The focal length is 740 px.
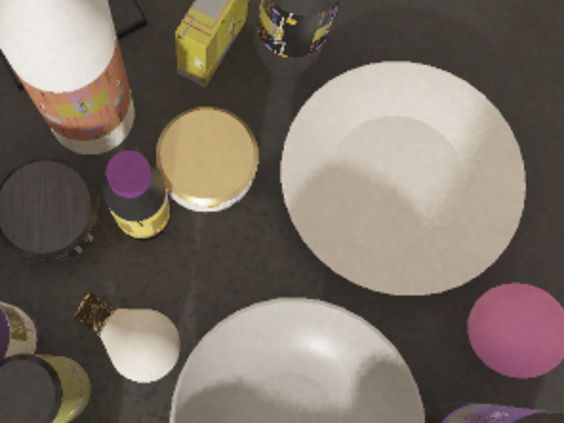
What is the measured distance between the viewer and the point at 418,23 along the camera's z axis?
0.687 meters

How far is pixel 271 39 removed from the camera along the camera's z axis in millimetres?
606

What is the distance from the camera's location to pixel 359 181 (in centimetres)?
64.5

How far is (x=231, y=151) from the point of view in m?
0.607

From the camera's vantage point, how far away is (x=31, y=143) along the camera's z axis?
0.626 meters

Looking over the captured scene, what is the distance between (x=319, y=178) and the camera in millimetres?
638

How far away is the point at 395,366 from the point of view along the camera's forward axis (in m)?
0.577
